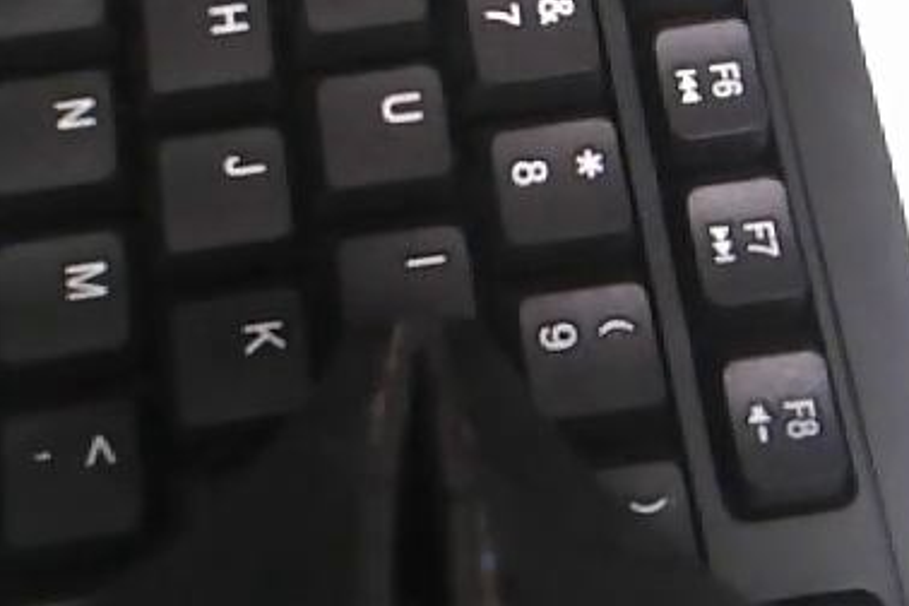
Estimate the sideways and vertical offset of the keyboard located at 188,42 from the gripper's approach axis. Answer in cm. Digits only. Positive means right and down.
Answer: -2.6, -3.6
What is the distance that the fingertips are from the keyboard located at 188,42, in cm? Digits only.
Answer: 5.5
